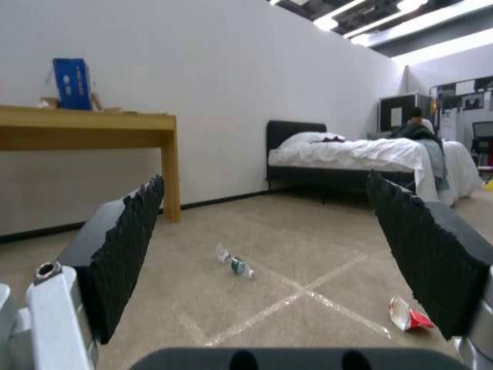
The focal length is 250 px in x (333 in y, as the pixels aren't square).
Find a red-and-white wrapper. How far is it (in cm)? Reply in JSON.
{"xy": [409, 315], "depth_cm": 92.2}
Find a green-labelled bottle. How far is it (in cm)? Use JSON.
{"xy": [238, 263], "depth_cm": 137.6}
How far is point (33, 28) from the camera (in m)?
2.06
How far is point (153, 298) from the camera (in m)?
1.19
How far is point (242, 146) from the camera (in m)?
3.42
